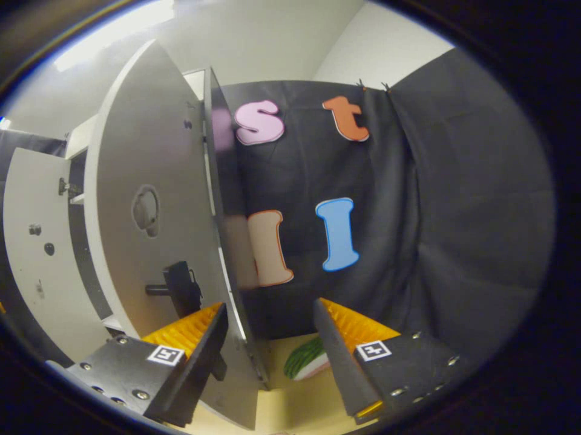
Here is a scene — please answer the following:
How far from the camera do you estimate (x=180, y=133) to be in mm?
218

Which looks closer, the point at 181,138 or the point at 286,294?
the point at 181,138

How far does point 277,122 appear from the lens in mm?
695

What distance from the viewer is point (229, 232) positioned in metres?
0.343

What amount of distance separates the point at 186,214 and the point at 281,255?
521 millimetres

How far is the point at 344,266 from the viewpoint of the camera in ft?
2.418

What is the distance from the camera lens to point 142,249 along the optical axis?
0.120 meters

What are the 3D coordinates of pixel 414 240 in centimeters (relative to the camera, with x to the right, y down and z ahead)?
(58.4, 11.3, 76.6)

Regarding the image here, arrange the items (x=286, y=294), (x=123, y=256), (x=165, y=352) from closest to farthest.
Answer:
1. (x=165, y=352)
2. (x=123, y=256)
3. (x=286, y=294)

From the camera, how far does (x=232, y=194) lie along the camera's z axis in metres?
0.441

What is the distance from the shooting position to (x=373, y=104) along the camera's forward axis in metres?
0.759

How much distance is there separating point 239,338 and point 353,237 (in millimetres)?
585

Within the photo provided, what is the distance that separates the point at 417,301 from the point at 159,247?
1.065m

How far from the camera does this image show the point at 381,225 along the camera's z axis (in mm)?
750

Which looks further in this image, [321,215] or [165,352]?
[321,215]

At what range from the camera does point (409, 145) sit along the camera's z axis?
0.760 metres

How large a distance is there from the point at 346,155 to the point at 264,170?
0.343 metres

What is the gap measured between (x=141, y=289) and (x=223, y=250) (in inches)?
8.18

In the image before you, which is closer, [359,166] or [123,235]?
[123,235]

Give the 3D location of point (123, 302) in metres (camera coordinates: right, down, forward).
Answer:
(-0.106, 0.063, 0.079)

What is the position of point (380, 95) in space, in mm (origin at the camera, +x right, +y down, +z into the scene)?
(518, -745, 772)

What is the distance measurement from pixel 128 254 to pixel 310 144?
741mm

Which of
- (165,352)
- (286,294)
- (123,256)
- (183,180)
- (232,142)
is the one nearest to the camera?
(165,352)
